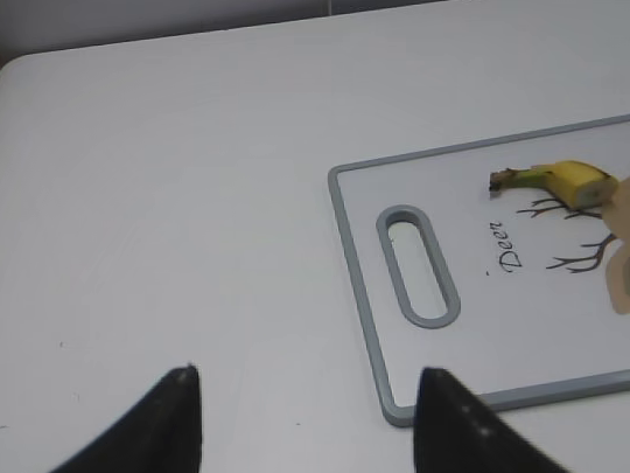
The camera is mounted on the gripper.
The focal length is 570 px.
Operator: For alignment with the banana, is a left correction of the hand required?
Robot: No.
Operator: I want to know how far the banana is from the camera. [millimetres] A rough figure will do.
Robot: ~403 mm.
